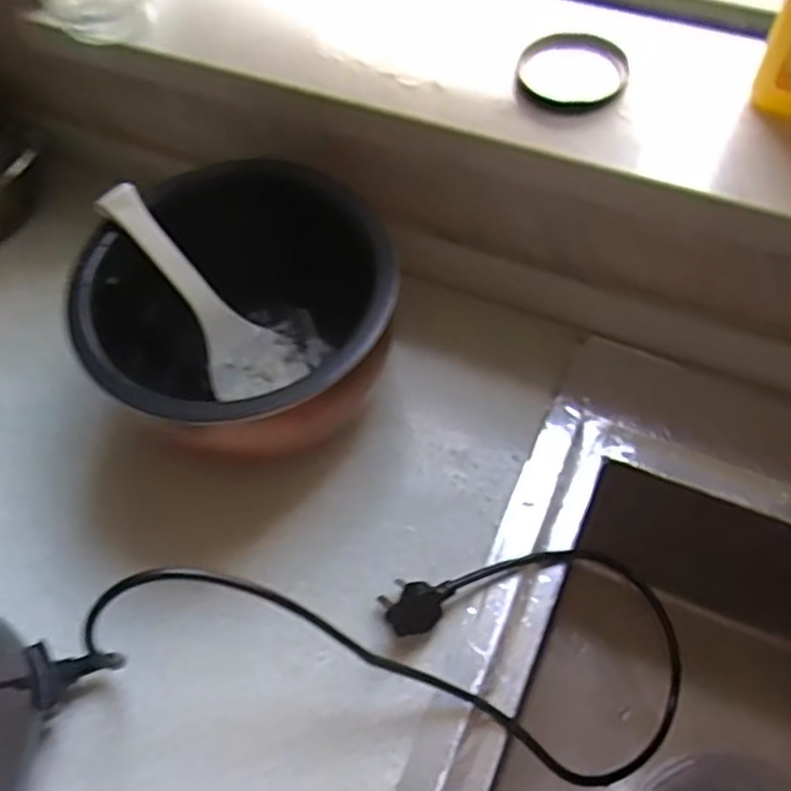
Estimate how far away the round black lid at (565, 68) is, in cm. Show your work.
Edges: (515, 73), (629, 73)
Physical span ~ 7.4 cm
Span in the image = 629 - 515 = 114 px
Focal length ~ 760 px
Distance = focal length * physical span / span in the image = 760 * 7.4 / 114 = 49.3 cm
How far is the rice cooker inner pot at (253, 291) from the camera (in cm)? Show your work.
Edges: (65, 303), (397, 303)
Physical span ~ 23.2 cm
Span in the image = 397 - 65 = 332 px
Distance = focal length * physical span / span in the image = 760 * 23.2 / 332 = 53.1 cm
